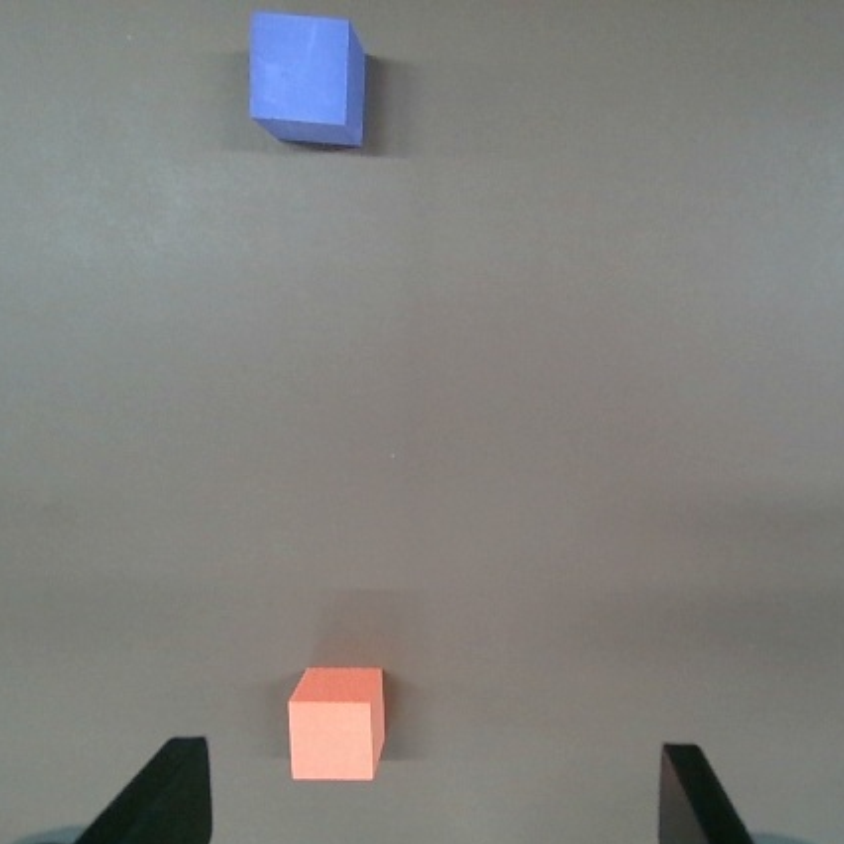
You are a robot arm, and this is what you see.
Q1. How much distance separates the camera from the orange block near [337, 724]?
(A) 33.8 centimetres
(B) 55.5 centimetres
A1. (B) 55.5 centimetres

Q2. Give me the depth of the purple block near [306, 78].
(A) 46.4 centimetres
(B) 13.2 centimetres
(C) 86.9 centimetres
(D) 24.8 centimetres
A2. (A) 46.4 centimetres

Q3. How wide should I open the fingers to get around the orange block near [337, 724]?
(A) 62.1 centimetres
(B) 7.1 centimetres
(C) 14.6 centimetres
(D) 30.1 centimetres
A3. (B) 7.1 centimetres

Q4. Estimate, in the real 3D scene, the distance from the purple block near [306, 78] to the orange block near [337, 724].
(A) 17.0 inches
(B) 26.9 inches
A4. (A) 17.0 inches

